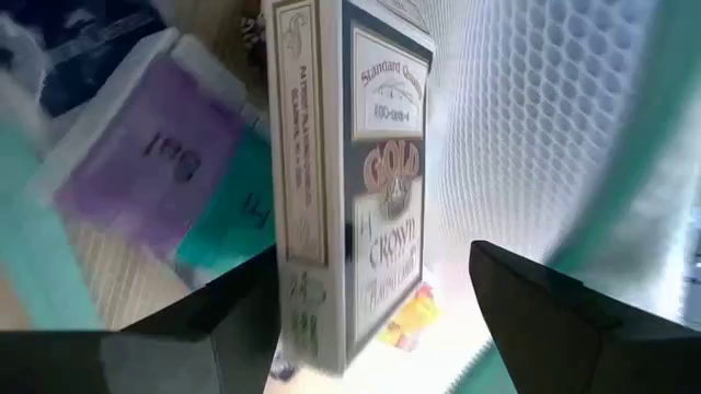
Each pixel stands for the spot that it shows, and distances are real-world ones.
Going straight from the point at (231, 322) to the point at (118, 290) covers 0.083 meters.
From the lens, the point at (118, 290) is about 0.122 meters away.
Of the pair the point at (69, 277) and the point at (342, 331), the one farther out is the point at (69, 277).
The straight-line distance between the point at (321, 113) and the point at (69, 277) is 0.102 meters.
